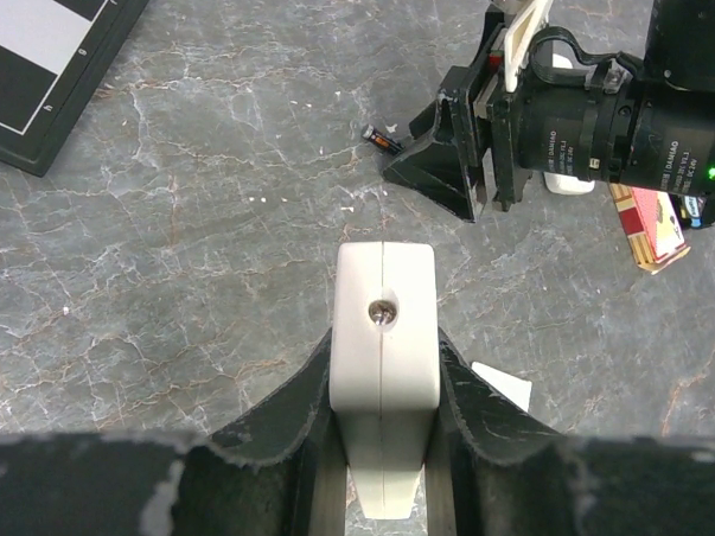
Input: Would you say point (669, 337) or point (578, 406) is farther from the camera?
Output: point (669, 337)
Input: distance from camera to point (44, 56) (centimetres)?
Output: roughly 25.9 centimeters
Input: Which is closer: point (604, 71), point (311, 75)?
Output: point (604, 71)
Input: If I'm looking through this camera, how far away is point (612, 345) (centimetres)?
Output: roughly 45.3 centimeters
